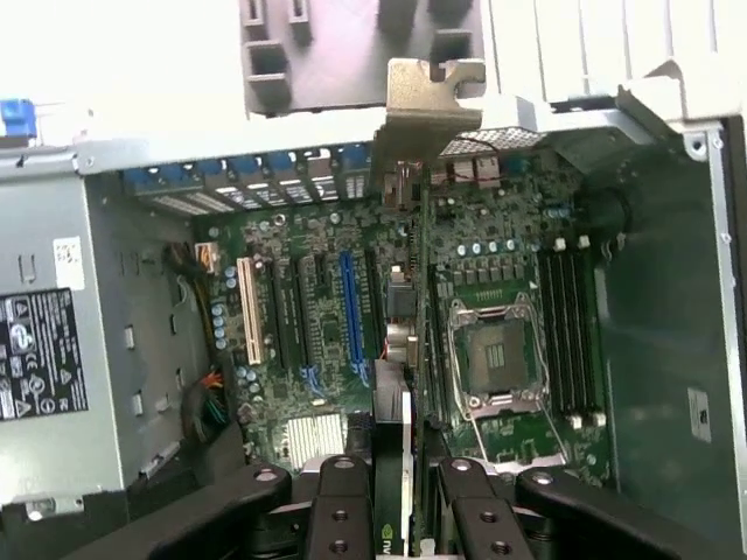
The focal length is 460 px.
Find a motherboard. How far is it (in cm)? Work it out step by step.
Position in the image: (509, 379)
Endpoints: (234, 362), (595, 313)
Apparent size = sqrt((595 - 234)^2 + (362 - 313)^2) = 364 px
Actual size: about 30.6 cm
Distance from the camera = focal length * actual size / apparent size = 460 * 30.6 / 364 = 38.7 cm
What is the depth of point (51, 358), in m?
0.233
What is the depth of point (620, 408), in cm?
37.2
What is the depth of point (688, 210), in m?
0.261
